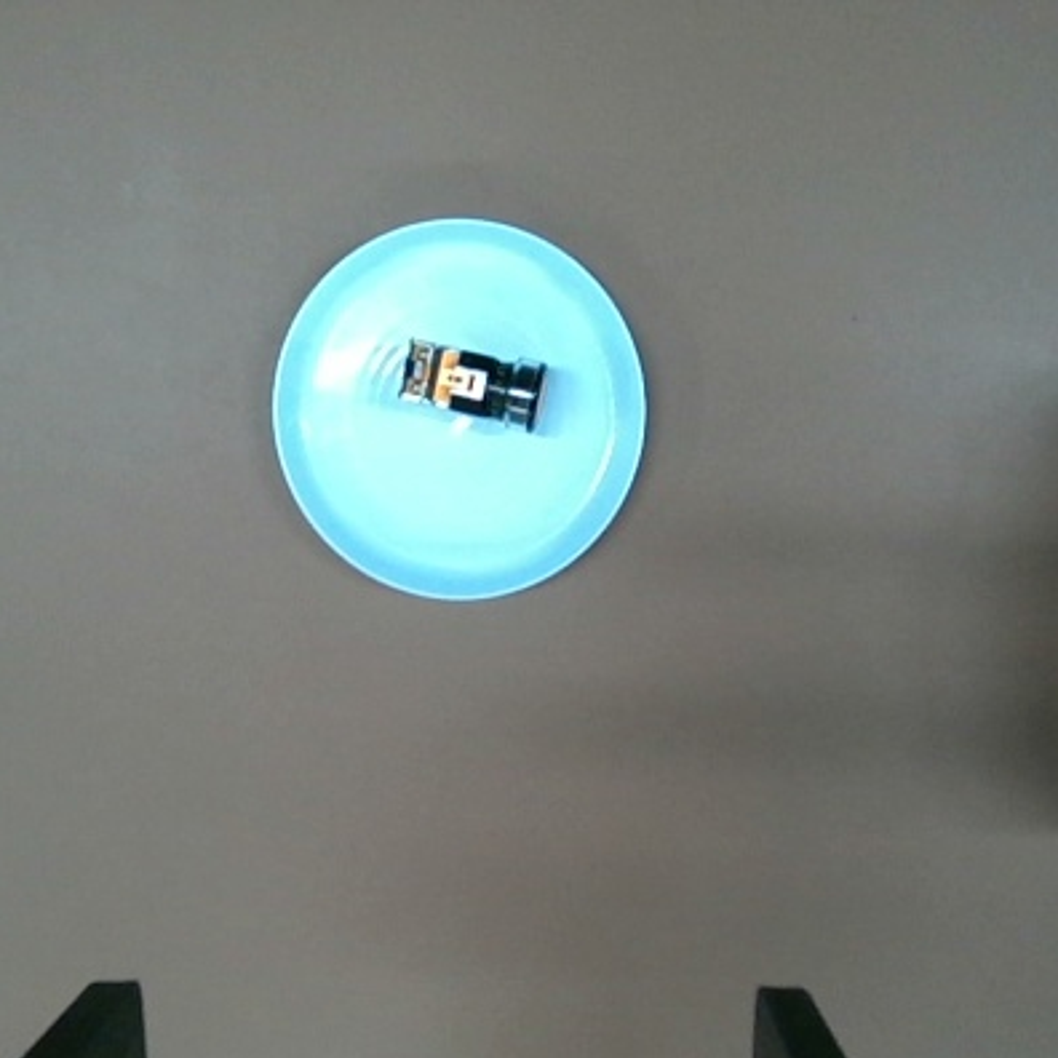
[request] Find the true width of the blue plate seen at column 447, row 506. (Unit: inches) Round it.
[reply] 7
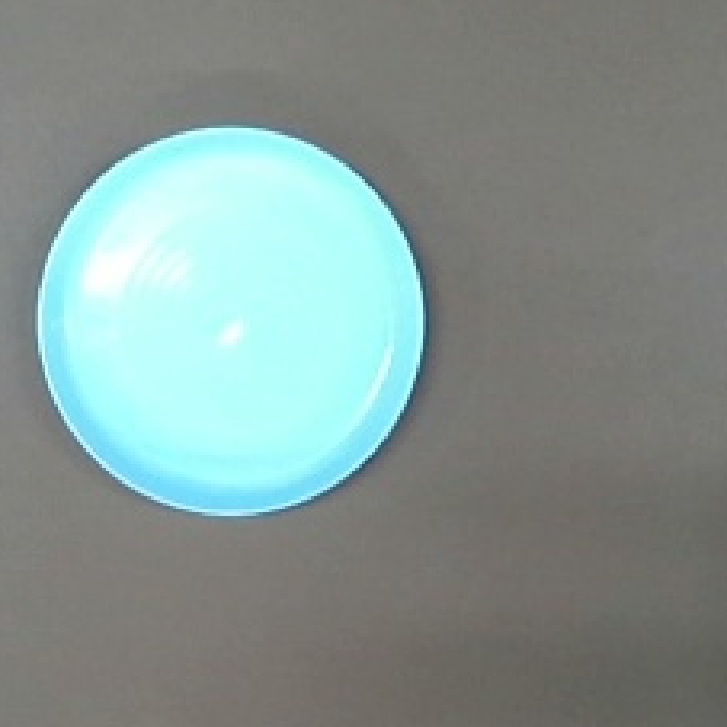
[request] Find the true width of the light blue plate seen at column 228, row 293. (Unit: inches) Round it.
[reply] 7
